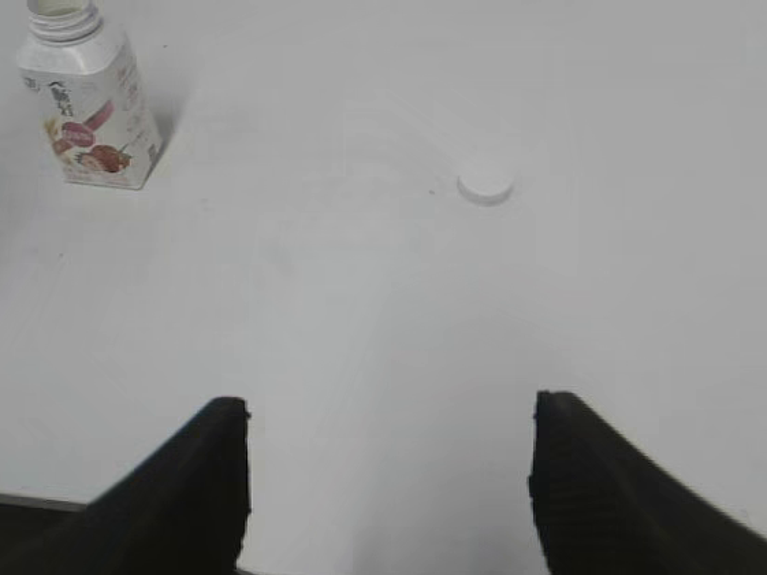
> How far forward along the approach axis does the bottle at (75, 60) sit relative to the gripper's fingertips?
~32.1 centimeters
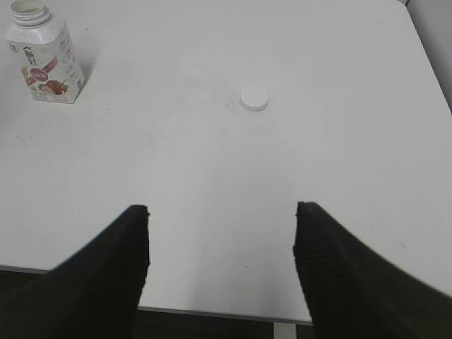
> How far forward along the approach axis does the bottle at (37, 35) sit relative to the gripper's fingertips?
~31.0 centimeters
